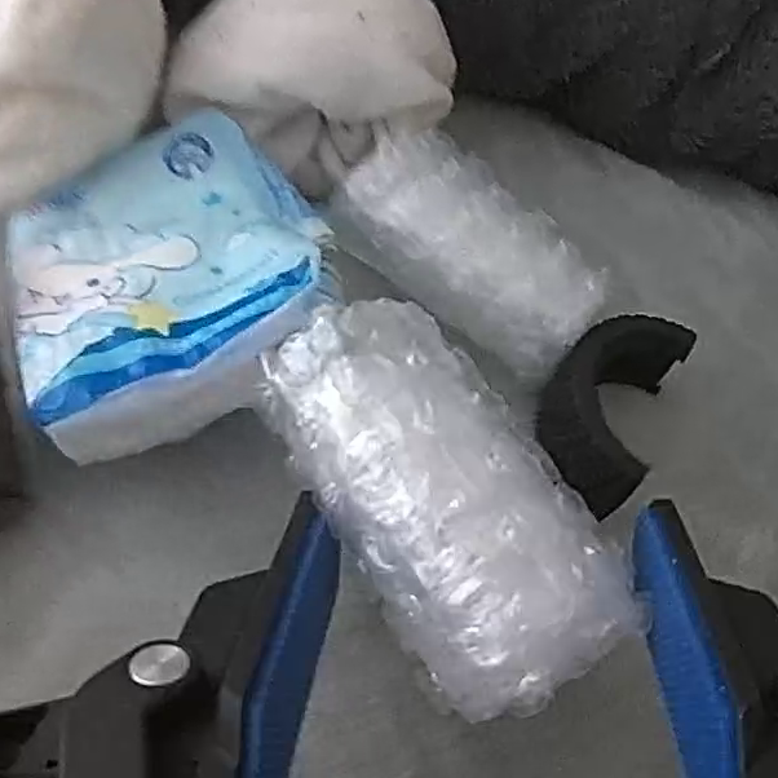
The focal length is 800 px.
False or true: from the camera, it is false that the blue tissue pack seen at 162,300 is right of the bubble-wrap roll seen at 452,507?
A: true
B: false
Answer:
A
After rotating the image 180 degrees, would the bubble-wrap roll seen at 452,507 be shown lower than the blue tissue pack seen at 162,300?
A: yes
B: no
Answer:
B
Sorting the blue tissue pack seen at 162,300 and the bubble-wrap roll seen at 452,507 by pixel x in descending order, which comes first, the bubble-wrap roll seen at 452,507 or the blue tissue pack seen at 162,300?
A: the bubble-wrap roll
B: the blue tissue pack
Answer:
A
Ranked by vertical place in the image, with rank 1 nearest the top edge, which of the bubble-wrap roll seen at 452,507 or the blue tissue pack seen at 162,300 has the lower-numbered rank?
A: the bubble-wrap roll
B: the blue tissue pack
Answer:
B
